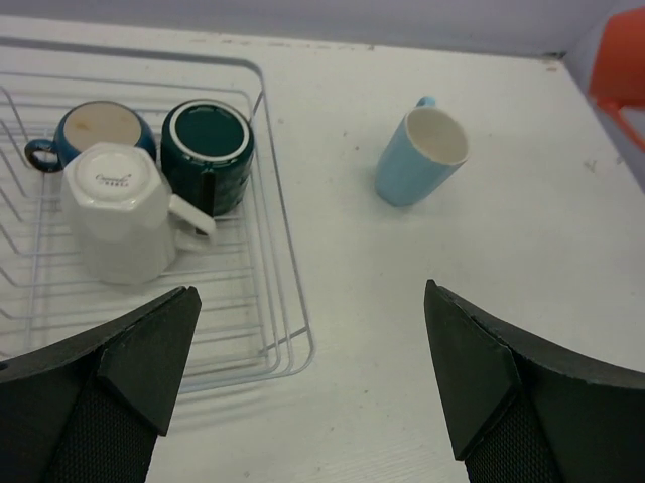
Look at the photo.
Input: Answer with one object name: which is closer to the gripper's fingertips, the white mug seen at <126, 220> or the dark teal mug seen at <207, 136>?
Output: The white mug.
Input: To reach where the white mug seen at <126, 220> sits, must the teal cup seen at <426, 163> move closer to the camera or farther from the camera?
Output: Closer.
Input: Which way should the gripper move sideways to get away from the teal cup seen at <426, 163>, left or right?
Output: Left.
